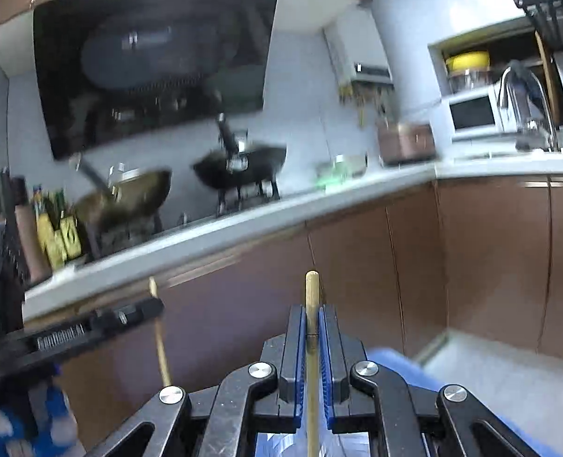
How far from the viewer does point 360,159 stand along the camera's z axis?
1162mm

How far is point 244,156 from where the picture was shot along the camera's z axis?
0.789 metres

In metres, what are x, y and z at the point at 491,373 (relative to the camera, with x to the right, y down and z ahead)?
(0.805, 0.565, 0.788)

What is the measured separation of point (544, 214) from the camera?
0.597 metres

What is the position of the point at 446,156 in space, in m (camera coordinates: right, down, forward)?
(0.900, -0.413, 1.368)

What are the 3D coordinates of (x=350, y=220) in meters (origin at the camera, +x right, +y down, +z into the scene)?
(0.186, -0.021, 0.758)

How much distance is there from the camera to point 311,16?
1115 millimetres

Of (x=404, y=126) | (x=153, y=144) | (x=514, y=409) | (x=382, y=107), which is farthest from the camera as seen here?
(x=382, y=107)

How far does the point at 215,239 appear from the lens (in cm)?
58.1

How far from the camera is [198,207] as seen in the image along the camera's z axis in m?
1.132

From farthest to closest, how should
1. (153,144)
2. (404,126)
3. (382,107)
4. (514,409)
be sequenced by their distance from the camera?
(382,107)
(404,126)
(153,144)
(514,409)

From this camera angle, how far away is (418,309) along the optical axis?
93.8cm

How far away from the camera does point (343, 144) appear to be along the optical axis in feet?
4.733

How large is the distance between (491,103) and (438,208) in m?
0.675

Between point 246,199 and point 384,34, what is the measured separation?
1.446 m

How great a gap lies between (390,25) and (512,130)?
0.991 metres

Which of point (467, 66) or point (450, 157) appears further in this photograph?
point (450, 157)

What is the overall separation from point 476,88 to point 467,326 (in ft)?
3.910

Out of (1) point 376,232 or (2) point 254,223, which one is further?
(1) point 376,232

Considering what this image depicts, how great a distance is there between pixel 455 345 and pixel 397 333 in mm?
421

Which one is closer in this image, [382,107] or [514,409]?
[514,409]

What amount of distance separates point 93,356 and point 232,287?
35.3cm

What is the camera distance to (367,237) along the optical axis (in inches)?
31.13
